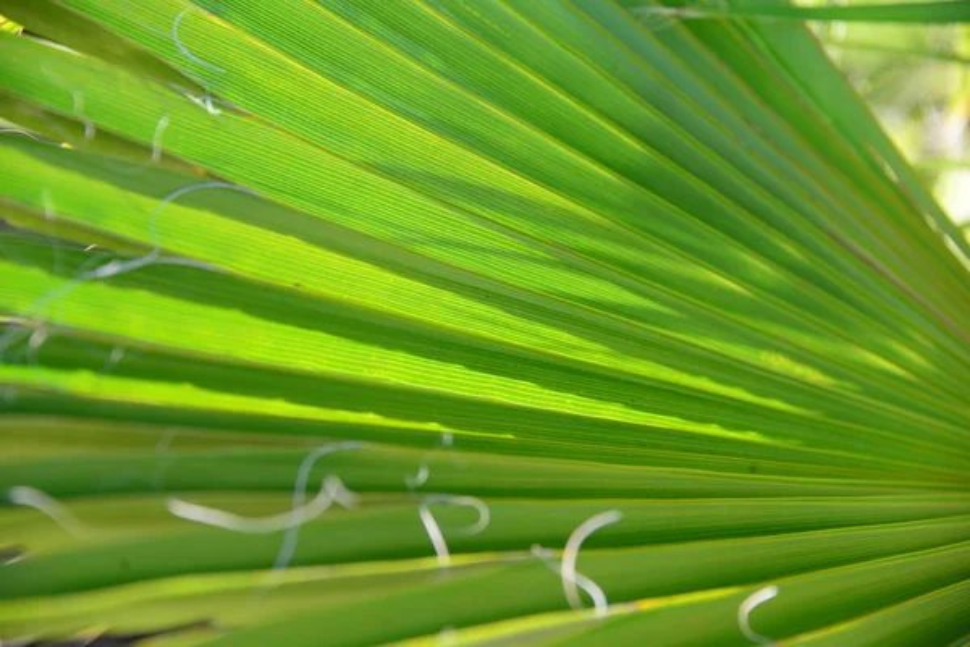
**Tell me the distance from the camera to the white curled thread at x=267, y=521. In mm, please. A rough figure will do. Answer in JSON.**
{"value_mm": 327}

